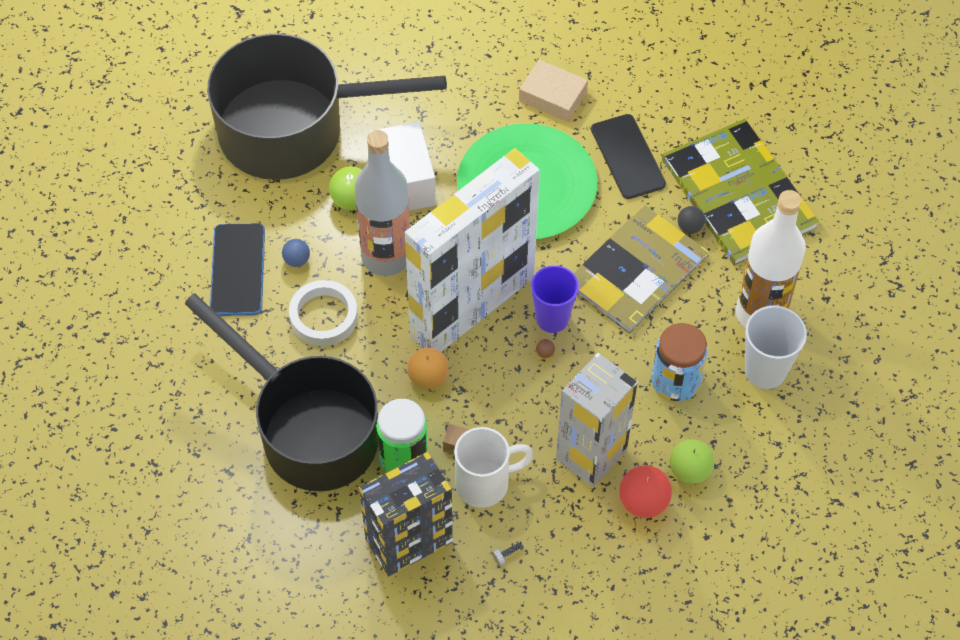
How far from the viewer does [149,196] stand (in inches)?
116.90

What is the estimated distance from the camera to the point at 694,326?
2725 mm

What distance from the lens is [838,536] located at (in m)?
2.685

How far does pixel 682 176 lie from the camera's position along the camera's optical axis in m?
2.971

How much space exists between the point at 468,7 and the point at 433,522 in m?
0.977

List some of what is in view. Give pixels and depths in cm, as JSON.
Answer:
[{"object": "book", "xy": [733, 185], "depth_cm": 296.3}, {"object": "jar", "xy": [401, 433], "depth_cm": 262.9}]

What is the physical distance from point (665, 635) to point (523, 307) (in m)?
0.551

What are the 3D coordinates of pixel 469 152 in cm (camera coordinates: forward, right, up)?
(299.6, -1.6, 26.1)

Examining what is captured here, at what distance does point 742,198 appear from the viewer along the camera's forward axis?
2.951 m

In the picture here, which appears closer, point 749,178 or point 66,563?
point 66,563

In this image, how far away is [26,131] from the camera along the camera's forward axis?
9.943 ft

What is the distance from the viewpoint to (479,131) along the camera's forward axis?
3.034m

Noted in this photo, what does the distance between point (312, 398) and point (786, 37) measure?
1.001 meters

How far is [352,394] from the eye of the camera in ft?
9.125

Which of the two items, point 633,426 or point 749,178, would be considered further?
point 749,178

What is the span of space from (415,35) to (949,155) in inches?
34.46

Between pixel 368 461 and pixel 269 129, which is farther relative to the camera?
pixel 269 129

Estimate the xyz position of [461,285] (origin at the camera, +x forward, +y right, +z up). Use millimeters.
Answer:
(2723, -26, 49)
